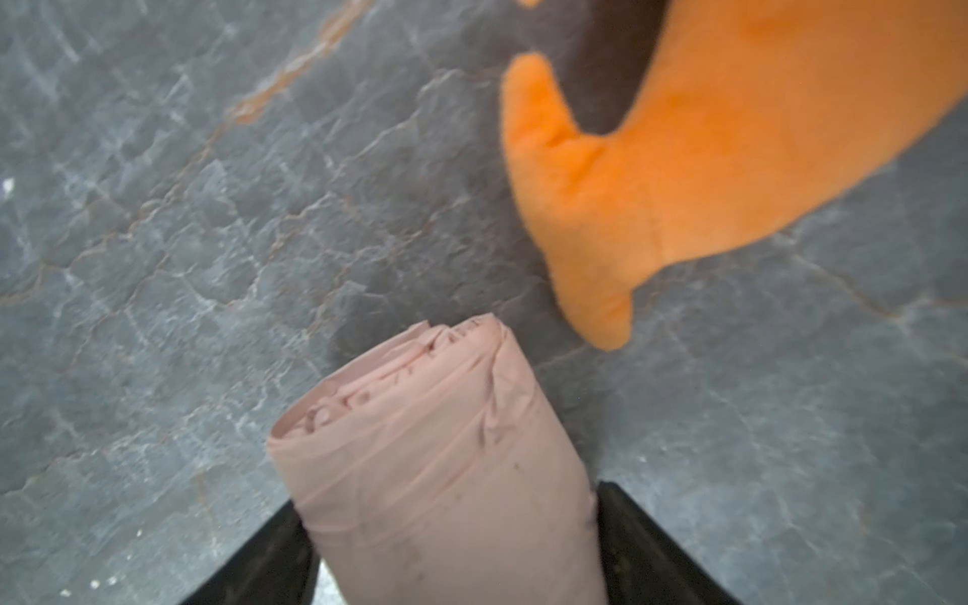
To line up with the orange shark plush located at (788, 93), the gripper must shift right.
